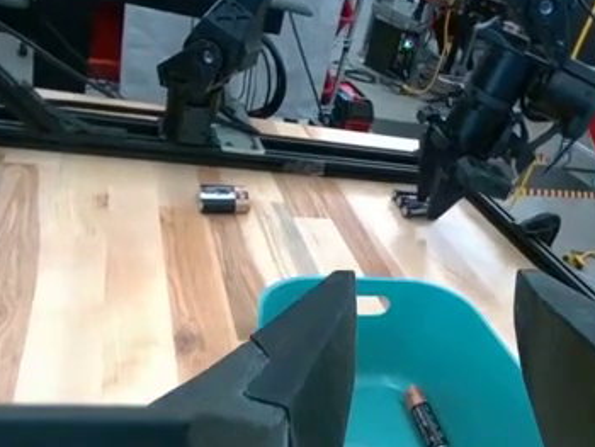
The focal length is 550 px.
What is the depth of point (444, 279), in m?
0.550
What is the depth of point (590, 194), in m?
3.679
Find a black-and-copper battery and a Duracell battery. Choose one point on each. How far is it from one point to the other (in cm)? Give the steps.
Black-and-copper battery: at (223, 199), depth ≈ 53.8 cm
Duracell battery: at (430, 434), depth ≈ 34.7 cm
Gap in the image plane ≈ 23.7 cm
Depth gap = 53.8 − 34.7 = 19.1 cm
Straight-line distance = √(gap in the image plane² + depth gap²) = √(23.7² + 19.1²) = 30.4 cm
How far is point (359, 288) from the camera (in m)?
0.358
